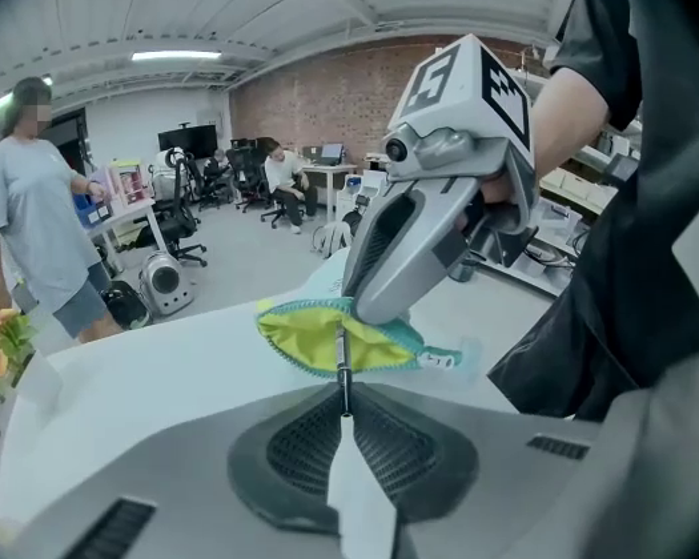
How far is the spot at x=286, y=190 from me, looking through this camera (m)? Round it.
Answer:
approx. 2.07m
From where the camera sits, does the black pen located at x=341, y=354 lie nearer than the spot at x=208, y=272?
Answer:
yes
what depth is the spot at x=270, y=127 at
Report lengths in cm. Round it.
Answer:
approx. 303cm
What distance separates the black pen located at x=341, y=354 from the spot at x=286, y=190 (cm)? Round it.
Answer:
approx. 231cm
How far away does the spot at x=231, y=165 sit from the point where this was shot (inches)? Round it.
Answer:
approx. 102in
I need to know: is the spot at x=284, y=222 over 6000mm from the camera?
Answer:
no
